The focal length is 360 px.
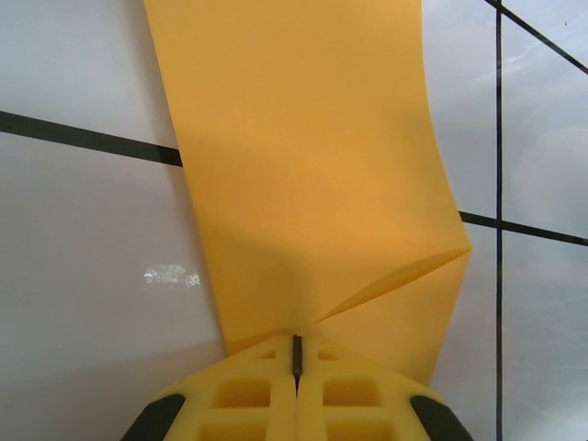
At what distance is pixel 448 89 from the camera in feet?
0.461

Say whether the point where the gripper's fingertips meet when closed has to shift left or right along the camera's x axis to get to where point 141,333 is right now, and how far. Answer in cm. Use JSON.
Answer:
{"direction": "left", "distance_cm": 3.4}

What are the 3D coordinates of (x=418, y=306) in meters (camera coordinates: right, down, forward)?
(0.043, 0.028, 0.122)

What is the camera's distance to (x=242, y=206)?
0.091 m

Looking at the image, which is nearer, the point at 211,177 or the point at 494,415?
the point at 211,177

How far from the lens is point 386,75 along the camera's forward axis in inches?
4.75

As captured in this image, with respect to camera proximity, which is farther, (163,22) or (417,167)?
(417,167)

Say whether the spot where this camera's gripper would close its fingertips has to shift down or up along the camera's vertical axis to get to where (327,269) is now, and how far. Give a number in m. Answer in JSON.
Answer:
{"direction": "up", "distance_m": 0.021}

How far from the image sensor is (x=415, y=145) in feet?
0.417

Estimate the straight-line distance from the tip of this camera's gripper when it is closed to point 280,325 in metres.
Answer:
0.009

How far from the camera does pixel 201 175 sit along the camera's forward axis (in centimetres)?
8.6

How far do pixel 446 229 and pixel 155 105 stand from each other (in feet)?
0.346

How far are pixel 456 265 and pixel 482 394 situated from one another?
52 millimetres

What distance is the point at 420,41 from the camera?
13.2cm

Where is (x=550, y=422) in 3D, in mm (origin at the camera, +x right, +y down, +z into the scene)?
(116, 89, 161)

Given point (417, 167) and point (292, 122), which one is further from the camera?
point (417, 167)

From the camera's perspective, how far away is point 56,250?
0.072 meters

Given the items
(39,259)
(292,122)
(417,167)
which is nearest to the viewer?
(39,259)

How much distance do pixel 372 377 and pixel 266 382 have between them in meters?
0.020

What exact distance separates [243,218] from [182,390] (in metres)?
0.042

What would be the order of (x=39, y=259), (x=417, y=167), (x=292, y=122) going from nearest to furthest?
(x=39, y=259) < (x=292, y=122) < (x=417, y=167)

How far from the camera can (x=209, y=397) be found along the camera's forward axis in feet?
0.208

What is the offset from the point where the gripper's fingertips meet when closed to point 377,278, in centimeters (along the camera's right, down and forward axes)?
(2.5, -1.7, 1.9)

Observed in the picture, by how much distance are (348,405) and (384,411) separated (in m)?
0.015

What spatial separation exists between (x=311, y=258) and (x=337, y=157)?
3.1 cm

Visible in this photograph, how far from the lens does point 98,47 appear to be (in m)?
0.079

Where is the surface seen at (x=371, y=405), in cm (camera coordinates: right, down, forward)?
(1.5, 3.5, 7.0)
